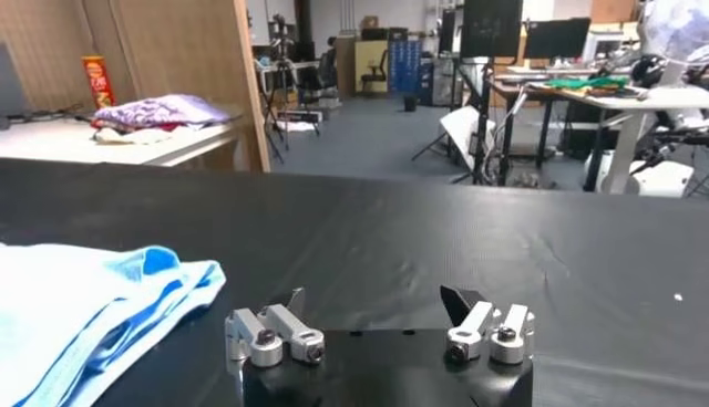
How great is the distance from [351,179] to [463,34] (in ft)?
5.74

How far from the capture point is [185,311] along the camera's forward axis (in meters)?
0.31

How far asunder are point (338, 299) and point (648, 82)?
2413 millimetres

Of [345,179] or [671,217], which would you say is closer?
[671,217]

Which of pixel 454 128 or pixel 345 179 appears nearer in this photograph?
pixel 345 179

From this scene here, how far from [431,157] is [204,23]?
8.021ft

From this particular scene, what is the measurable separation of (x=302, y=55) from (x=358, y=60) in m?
1.17

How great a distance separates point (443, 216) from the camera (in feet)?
1.58

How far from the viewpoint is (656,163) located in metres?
1.59

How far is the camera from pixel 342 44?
6694 millimetres

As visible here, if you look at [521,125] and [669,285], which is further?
[521,125]

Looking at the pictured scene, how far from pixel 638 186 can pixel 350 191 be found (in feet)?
7.79

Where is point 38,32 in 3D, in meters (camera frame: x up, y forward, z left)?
(0.766, 1.564, 1.375)

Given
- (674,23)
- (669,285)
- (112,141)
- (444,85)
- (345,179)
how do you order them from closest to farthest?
(669,285) < (345,179) < (112,141) < (674,23) < (444,85)

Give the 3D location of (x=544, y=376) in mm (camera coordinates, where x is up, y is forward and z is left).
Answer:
(-116, 251, -130)

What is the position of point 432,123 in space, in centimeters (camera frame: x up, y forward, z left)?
(114.0, 479.6, -99.4)

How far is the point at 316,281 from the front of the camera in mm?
363

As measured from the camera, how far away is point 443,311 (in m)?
0.32

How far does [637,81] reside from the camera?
7.257 feet

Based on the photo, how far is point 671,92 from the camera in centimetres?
125.9

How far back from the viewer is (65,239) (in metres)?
0.46

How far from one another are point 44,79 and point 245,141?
1.10 m

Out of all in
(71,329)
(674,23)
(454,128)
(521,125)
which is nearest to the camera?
(71,329)
